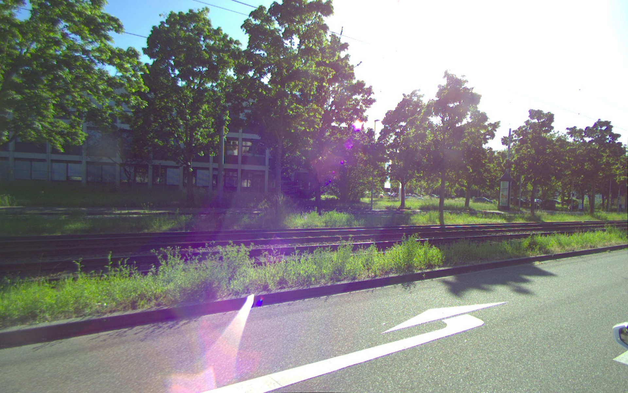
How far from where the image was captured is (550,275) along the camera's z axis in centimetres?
639

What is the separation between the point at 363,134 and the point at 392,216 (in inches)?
600

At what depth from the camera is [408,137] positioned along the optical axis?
20698 mm

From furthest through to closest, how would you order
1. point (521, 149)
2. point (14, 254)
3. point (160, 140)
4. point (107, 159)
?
point (107, 159) → point (521, 149) → point (160, 140) → point (14, 254)

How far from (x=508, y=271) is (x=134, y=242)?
9.05 metres

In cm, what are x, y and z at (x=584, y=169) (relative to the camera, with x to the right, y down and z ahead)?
(2605, -275, 3133)

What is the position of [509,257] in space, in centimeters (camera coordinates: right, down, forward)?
(457, 134, 765)

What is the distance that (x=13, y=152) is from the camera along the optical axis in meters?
36.6

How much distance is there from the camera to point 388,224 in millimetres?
16132

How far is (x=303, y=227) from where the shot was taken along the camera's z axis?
1371 cm

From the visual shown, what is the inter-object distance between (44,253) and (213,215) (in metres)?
7.42

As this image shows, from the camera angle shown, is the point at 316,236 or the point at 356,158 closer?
the point at 316,236

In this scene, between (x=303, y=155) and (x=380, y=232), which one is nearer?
(x=380, y=232)

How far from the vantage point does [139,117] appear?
22.2 meters

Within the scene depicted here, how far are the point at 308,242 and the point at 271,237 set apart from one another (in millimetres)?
1238

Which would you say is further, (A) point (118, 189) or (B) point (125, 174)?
(B) point (125, 174)

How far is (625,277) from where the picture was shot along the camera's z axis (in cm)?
641

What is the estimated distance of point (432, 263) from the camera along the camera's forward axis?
22.1 ft

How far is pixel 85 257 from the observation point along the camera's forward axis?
6769mm

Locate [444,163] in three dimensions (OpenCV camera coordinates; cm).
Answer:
(761, -203, 1924)

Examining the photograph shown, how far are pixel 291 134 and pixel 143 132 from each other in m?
11.0

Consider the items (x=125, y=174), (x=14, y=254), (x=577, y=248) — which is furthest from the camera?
(x=125, y=174)

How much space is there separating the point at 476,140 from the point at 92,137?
36.5 m
